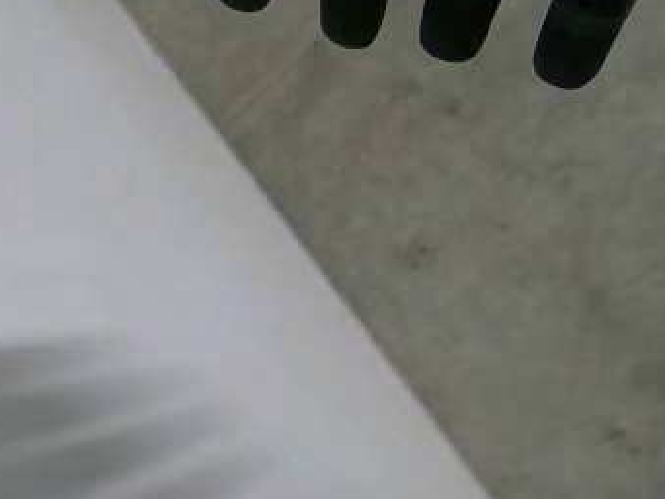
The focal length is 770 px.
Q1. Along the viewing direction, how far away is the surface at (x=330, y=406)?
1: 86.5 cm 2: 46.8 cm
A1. 2

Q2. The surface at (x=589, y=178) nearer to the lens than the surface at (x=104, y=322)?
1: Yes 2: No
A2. 2

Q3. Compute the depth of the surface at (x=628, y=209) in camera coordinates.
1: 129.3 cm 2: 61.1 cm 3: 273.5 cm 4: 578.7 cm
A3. 2

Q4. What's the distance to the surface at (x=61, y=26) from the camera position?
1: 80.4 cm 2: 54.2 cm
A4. 2

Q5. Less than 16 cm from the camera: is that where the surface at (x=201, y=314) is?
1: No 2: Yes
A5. 1

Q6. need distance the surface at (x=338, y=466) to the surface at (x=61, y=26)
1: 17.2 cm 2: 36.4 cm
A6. 2

